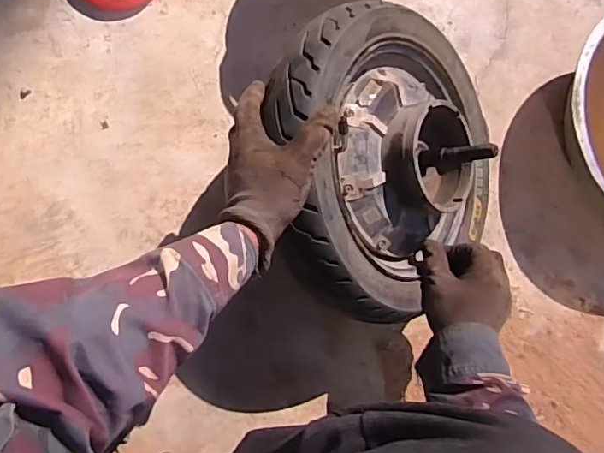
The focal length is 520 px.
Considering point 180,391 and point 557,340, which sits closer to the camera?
point 180,391

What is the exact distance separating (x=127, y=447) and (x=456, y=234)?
1.610 ft

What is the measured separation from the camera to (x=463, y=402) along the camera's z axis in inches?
20.87

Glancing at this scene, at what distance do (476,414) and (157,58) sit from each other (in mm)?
572

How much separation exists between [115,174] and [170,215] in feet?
0.290

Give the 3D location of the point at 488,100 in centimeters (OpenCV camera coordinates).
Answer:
(28.2, -19.3, 82.4)

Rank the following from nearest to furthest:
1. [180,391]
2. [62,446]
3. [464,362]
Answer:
[62,446], [464,362], [180,391]

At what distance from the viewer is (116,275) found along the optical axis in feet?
1.437

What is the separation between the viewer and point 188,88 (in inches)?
27.37

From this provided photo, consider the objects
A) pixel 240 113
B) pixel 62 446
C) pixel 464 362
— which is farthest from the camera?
pixel 464 362

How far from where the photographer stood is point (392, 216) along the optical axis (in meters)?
0.574

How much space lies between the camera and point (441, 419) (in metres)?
0.372

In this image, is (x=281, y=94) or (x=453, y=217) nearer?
(x=281, y=94)

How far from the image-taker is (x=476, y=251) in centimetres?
61.1

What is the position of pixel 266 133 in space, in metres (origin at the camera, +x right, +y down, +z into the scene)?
(-0.035, -0.089, 0.494)

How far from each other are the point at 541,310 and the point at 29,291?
70.1 centimetres

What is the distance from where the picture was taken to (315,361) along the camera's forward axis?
70.7 cm

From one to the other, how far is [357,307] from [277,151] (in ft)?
0.621

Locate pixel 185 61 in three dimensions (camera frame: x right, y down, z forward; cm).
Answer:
(-16.0, -22.6, 69.6)

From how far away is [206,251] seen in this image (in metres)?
0.432

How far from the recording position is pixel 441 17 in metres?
0.808

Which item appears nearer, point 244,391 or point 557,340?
point 244,391

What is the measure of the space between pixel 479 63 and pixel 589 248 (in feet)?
1.074
